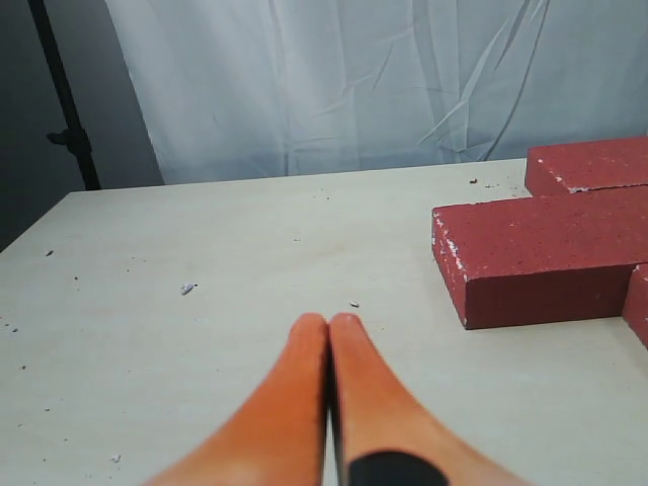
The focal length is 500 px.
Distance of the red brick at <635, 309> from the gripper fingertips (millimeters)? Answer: 343
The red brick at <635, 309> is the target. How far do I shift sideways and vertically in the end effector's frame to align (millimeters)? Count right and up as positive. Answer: 230, -121
